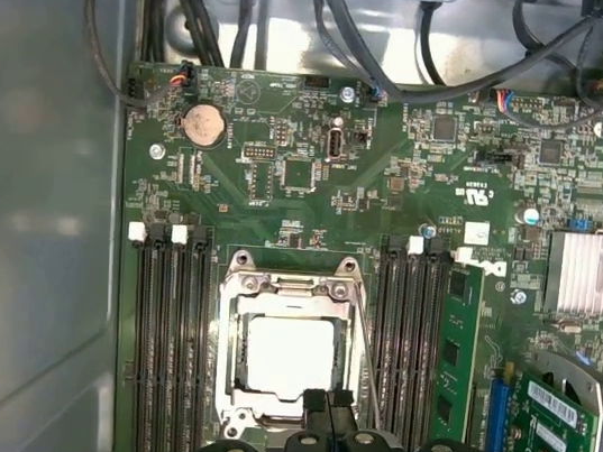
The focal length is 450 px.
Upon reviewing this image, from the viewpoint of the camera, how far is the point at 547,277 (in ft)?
0.778

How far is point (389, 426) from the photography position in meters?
0.236

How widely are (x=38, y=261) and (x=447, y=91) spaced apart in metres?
0.195

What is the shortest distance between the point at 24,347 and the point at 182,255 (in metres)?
0.087

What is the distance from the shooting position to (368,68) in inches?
7.49

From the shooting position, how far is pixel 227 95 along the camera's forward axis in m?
0.227

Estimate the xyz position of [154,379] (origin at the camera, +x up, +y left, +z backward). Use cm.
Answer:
(-8.0, 7.6, -22.9)

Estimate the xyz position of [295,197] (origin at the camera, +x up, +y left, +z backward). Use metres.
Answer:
(0.014, 0.003, -0.231)

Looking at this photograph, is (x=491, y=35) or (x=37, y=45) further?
(x=491, y=35)

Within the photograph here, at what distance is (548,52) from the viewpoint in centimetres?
21.5

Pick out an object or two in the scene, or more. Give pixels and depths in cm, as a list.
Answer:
- cpu cover (285, 287): 22.7 cm

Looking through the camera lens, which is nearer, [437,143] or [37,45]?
[37,45]

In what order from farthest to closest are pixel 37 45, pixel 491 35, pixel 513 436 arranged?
pixel 491 35 > pixel 513 436 > pixel 37 45

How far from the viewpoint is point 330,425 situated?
0.418 ft

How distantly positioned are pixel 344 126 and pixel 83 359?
0.166 metres

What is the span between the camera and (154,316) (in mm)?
231

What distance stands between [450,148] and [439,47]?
5.7cm

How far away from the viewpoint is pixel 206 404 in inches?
9.23
